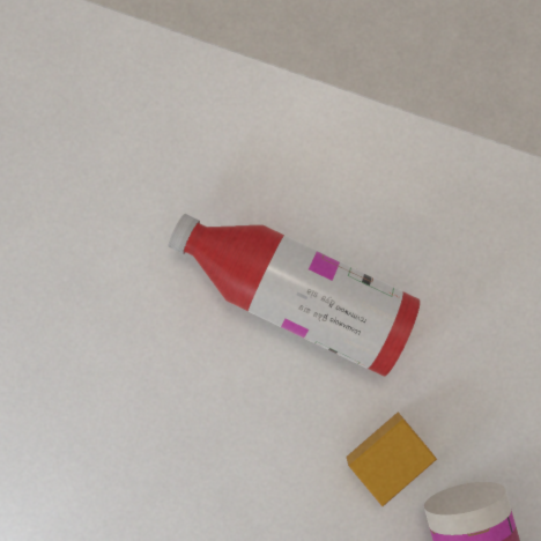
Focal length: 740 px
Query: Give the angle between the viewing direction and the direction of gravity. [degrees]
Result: 2 deg.
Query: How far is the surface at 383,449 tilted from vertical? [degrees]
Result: 89 deg.
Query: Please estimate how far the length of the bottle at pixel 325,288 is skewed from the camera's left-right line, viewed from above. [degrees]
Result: 26 deg.
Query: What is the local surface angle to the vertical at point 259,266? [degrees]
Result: 85 deg.
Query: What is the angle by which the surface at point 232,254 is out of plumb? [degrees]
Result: 62 deg.
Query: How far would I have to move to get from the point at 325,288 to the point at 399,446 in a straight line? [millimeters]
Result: 142 mm.
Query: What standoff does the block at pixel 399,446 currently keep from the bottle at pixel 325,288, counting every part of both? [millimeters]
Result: 37 mm.
